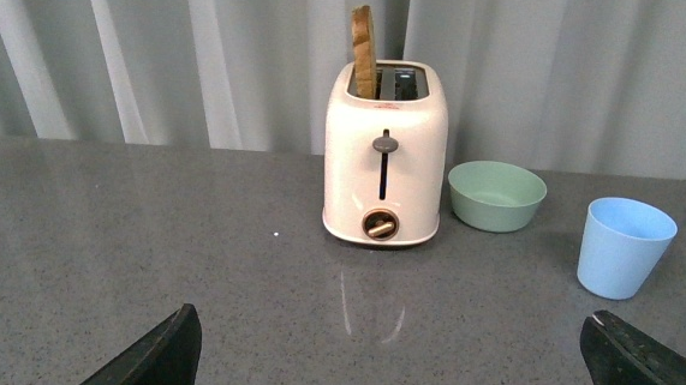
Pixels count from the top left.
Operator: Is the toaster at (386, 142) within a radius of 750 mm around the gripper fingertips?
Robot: yes
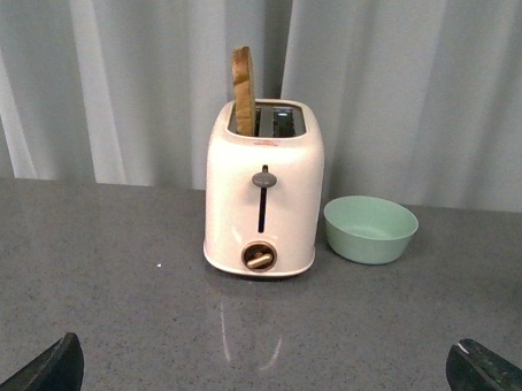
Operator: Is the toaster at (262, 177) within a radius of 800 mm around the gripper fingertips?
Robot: yes
